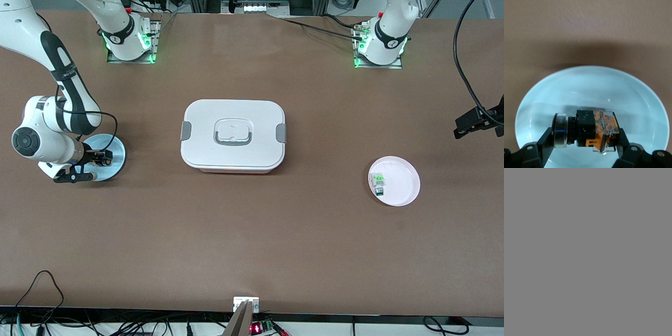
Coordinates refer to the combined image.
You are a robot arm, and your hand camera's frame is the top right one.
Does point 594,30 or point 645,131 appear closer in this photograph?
point 594,30

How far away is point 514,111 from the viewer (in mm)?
179

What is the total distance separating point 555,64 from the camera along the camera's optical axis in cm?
15.4

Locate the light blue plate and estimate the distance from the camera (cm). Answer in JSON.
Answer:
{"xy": [587, 89], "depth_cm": 16.0}

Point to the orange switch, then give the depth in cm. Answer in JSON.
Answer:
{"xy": [595, 130], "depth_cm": 13.7}

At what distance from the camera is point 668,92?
158 millimetres

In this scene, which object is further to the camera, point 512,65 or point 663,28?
point 512,65

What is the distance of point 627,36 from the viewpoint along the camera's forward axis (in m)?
0.139

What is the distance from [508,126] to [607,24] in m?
0.181

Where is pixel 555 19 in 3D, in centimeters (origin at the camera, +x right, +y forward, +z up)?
(-3.2, 13.8, 6.5)

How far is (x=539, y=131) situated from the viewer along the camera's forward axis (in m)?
0.180

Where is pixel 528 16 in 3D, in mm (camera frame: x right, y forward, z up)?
(-60, 138, 68)

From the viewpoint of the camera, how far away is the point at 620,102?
16.5cm

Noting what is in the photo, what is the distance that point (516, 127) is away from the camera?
0.534 ft

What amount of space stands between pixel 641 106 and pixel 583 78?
80mm

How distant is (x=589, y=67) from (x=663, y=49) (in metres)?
0.083

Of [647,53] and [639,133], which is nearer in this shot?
[647,53]

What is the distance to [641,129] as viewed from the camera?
0.580 feet

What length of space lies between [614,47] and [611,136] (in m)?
0.093
